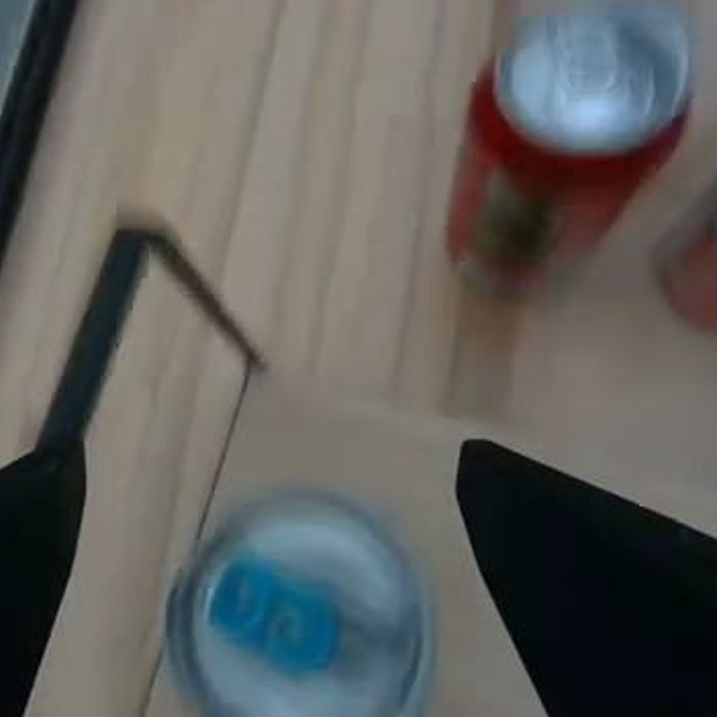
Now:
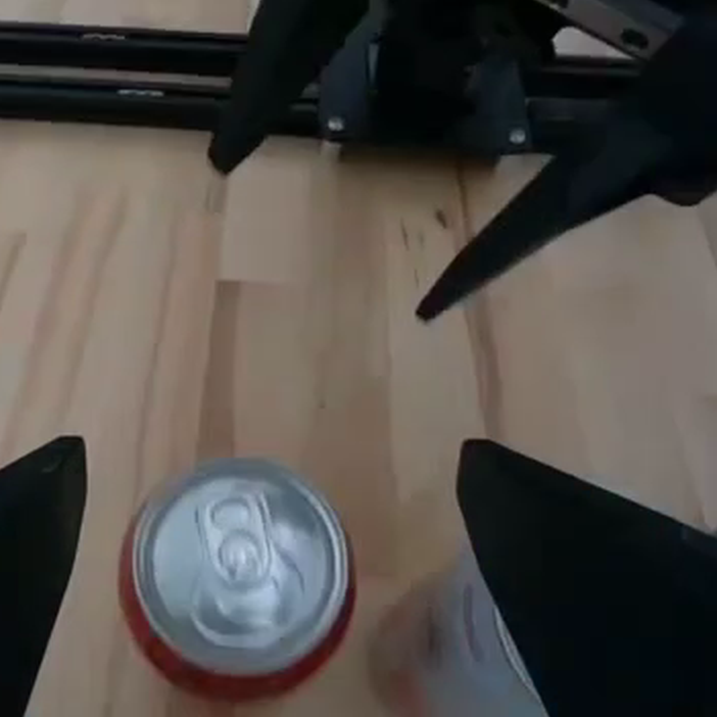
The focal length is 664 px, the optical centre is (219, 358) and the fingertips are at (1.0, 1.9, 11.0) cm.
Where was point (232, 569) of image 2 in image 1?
[580, 81]
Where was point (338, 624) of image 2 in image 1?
[668, 132]
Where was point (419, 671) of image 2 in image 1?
out of view
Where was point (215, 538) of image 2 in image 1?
[566, 56]
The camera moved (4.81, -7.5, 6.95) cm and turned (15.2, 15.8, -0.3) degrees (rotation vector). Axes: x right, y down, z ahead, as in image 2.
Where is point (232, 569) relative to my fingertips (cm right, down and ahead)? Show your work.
Same point in image 1: (580, 81)
Lens distortion: small
With the camera's turn undone = (580, 81) rotated by (-15.2, -15.8, 0.3) degrees = (354, 289)
Parallax in y = 289 - 569 = -280 px
Pixels from centre = 289 - 358 = -69 px
Depth = (focal length · move down - pixels from centre · move ahead) / parallax = (664 · (-7.5) - (-69) · 6.95) / (-280) = (-4980 - (-479.55)) / (-280) = -4500.45 / (-280) = 16.1 cm
Right of the camera = (x - centre x) · depth / focal length = (232 - 219) · 16.1 / 664 = 0.3 cm
Down from the camera = (y - centre y) · depth / focal length = (569 - 358) · 16.1 / 664 = 5.1 cm
From the fingertips = (right, down, depth) - fingertips = (0.3, 5.1, 16.1) - (1.0, 1.9, 11.0) = (-0.7, 3.2, 5.1) cm
Between the fingers? no
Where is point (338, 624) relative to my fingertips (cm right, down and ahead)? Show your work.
Same point in image 1: (668, 132)
Lens distortion: small
With the camera's turn undone = (668, 132) rotated by (-15.2, -15.8, 0.3) degrees = (424, 334)
Parallax in y = 334 - 624 = -290 px
Pixels from centre = 334 - 358 = -24 px
Depth = (focal length · move down - pixels from centre · move ahead) / parallax = (664 · (-7.5) - (-24) · 6.95) / (-290) = (-4980 - (-166.8)) / (-290) = -4813.2 / (-290) = 16.6 cm
Right of the camera = (x - centre x) · depth / focal length = (338 - 219) · 16.6 / 664 = 3.0 cm
Down from the camera = (y - centre y) · depth / focal length = (624 - 358) · 16.6 / 664 = 6.7 cm
From the fingertips = (right, down, depth) - fingertips = (3.0, 6.7, 16.6) - (1.0, 1.9, 11.0) = (2.0, 4.8, 5.6) cm
Between the fingers? no
